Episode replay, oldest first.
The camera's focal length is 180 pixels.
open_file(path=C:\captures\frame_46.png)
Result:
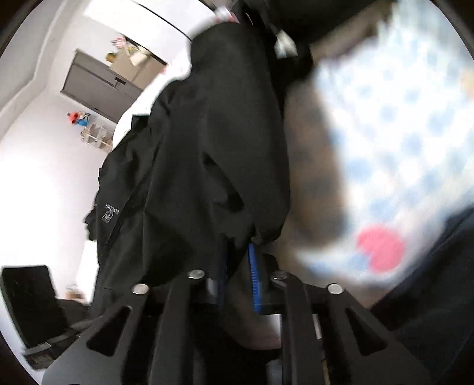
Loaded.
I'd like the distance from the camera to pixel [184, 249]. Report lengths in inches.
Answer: 5.4
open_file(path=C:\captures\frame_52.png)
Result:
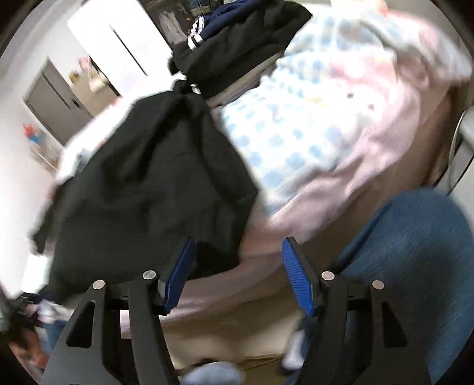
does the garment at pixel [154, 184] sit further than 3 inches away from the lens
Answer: yes
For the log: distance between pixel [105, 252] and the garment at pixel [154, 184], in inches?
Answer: 3.3
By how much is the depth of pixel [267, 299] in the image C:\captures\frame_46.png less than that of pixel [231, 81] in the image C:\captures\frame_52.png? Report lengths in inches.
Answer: 8.5
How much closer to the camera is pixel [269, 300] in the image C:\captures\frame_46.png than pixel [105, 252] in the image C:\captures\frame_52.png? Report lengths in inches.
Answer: 2.6
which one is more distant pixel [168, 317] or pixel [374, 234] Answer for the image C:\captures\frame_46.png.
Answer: pixel [374, 234]
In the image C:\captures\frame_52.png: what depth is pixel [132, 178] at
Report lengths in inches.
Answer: 7.0
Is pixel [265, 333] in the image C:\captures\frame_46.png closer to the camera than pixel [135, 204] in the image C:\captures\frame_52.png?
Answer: yes
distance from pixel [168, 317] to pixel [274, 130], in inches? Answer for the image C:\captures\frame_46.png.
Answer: 4.2
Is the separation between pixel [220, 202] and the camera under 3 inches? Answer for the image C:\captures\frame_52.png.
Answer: no
